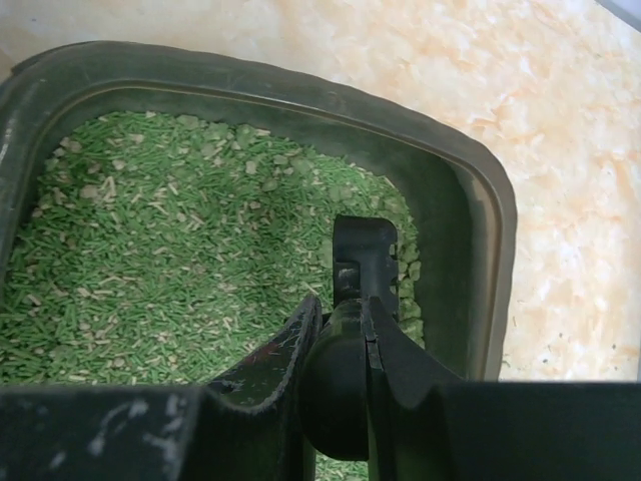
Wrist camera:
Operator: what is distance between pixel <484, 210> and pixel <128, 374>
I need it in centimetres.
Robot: 19.6cm
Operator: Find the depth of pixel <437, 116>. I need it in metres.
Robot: 0.331m
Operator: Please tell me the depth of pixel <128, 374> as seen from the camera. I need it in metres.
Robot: 0.224m
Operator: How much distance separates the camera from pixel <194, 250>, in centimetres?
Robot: 24.3cm
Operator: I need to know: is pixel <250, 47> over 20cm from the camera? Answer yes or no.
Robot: yes
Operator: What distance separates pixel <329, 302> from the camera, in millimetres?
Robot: 267mm
